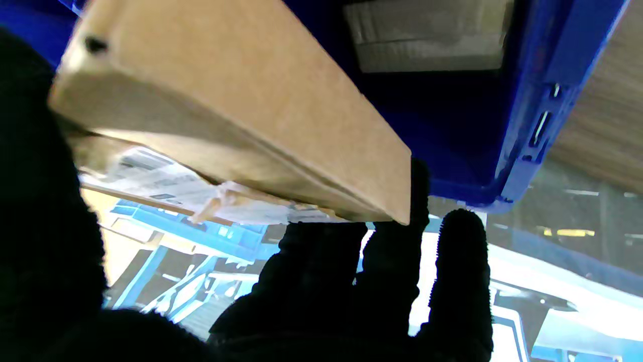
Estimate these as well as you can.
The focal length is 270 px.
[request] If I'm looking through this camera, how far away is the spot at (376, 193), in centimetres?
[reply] 9 centimetres
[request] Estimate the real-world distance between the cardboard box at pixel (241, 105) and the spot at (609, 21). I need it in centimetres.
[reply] 13 centimetres
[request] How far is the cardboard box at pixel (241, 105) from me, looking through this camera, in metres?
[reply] 0.05 metres
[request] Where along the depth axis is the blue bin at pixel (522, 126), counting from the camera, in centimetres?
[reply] 16 centimetres
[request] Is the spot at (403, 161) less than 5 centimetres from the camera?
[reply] No
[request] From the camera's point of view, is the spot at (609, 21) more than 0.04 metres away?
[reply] Yes
